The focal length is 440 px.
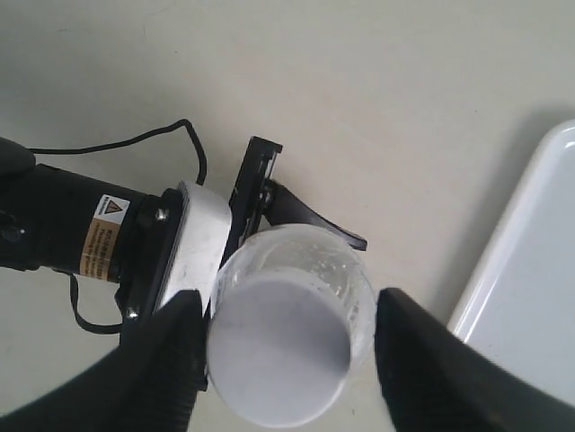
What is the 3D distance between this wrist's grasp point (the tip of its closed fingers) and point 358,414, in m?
0.247

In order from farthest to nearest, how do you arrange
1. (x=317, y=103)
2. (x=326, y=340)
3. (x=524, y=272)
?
(x=317, y=103)
(x=524, y=272)
(x=326, y=340)

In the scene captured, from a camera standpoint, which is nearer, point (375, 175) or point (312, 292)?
point (312, 292)

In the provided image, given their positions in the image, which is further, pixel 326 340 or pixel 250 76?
pixel 250 76

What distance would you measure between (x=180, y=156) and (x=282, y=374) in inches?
11.12

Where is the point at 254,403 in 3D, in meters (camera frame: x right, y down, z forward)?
(-0.008, 0.051, 0.111)

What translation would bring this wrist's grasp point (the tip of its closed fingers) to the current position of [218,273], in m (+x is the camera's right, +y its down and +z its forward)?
(-0.031, -0.002, 0.071)

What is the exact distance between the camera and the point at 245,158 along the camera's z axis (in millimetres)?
270

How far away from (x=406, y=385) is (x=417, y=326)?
13 millimetres

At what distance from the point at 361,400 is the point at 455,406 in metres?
0.282

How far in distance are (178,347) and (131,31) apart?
353mm

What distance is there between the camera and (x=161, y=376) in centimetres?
8.5

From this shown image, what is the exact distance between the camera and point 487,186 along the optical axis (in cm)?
31.8

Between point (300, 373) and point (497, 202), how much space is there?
10.04 inches

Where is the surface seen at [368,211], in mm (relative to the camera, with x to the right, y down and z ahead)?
(62, 10, 334)

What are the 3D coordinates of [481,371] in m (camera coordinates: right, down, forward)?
(0.034, 0.030, 0.078)

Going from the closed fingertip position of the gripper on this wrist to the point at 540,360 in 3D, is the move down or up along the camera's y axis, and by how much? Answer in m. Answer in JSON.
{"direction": "down", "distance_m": 0.075}

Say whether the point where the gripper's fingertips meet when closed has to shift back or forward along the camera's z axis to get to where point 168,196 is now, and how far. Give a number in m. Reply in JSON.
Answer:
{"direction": "forward", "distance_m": 0.075}

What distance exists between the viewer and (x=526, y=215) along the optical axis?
309 millimetres

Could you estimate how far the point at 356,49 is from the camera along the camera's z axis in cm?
34.3

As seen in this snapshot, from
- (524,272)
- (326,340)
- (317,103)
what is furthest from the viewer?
(317,103)

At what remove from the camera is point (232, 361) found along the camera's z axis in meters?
0.112

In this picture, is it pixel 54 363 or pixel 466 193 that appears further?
pixel 54 363

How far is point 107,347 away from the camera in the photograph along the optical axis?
1.215 ft

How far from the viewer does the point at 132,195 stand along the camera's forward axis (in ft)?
0.841

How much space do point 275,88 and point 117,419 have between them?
0.314 m

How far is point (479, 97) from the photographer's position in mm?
323
